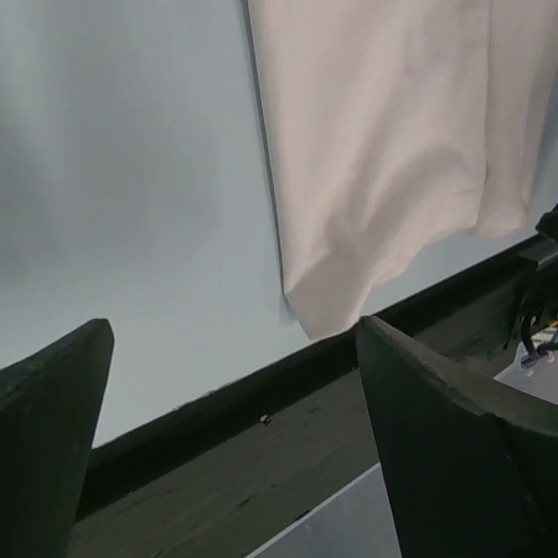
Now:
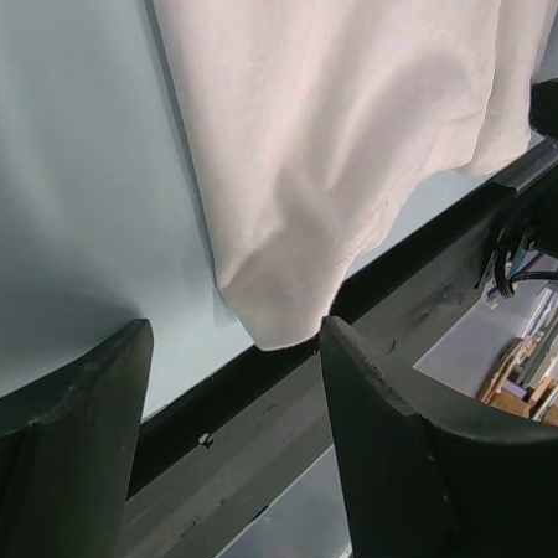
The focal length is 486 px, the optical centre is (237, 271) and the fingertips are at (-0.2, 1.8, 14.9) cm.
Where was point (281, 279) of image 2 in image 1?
[327, 287]
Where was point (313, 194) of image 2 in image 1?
[351, 232]
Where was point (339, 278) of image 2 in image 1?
[367, 288]
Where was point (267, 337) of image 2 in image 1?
[316, 330]
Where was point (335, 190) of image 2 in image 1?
[366, 231]
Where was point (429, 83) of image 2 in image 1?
[435, 166]
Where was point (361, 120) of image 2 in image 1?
[384, 189]
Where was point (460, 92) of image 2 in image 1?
[460, 174]
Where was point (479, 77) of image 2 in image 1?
[474, 165]
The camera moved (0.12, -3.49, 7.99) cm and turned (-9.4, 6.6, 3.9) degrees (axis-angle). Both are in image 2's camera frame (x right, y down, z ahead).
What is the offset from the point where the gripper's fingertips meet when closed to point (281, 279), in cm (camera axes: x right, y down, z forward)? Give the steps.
In image 1: (327, 287)
Lens distortion: small
Corrected for the turn = (327, 287) rotated by (9.4, -6.6, -3.9) degrees = (269, 203)
Parallax in y = 203 - 279 = -76 px
Pixels from centre = 203 - 271 = -68 px
Depth = (focal length * move down - pixels from centre * move ahead) / parallax = (486 * (-3.49) - (-68) * 7.99) / (-76) = (-1696.14 - (-543.32)) / (-76) = -1152.82 / (-76) = 15.2 cm
Right of the camera = (x - centre x) * depth / focal length = (281 - 237) * 15.2 / 486 = 1.4 cm
Down from the camera = (y - centre y) * depth / focal length = (279 - 271) * 15.2 / 486 = 0.3 cm
From the fingertips = (right, down, depth) - fingertips = (1.4, 0.3, 15.2) - (-0.2, 1.8, 14.9) = (1.6, -1.5, 0.3) cm
Would the fingertips close on that exact spot? maybe
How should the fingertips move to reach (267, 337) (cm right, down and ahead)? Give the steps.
In image 1: (316, 330)
Lens distortion: small
Corrected for the turn = (316, 330) rotated by (9.4, -6.6, -3.9) degrees = (260, 246)
Parallax in y = 246 - 337 = -91 px
Pixels from centre = 246 - 271 = -25 px
Depth = (focal length * move down - pixels from centre * move ahead) / parallax = (486 * (-3.49) - (-25) * 7.99) / (-91) = (-1696.14 - (-199.75)) / (-91) = -1496.39 / (-91) = 16.4 cm
Right of the camera = (x - centre x) * depth / focal length = (267 - 237) * 16.4 / 486 = 1.0 cm
Down from the camera = (y - centre y) * depth / focal length = (337 - 271) * 16.4 / 486 = 2.2 cm
From the fingertips = (right, down, depth) - fingertips = (1.0, 2.2, 16.4) - (-0.2, 1.8, 14.9) = (1.2, 0.4, 1.5) cm
Would the fingertips close on that exact spot? maybe
